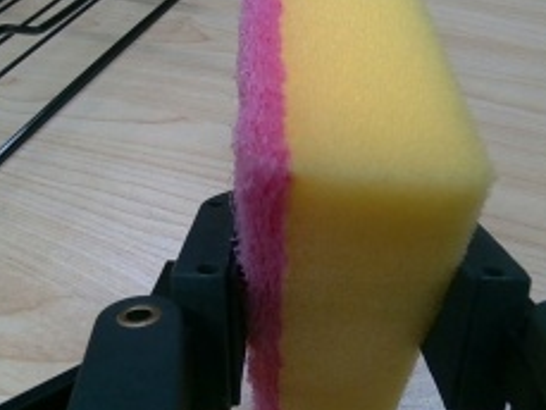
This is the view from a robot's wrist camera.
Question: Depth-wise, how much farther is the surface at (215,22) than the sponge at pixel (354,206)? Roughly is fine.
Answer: approx. 226 millimetres

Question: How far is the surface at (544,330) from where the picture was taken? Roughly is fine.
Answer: approx. 67 millimetres

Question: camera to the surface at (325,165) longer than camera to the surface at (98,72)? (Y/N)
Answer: N

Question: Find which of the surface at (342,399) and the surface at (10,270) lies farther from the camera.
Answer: the surface at (10,270)

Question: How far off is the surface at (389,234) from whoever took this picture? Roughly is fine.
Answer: approx. 67 millimetres

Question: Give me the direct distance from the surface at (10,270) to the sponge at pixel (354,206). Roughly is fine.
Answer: approx. 167 millimetres

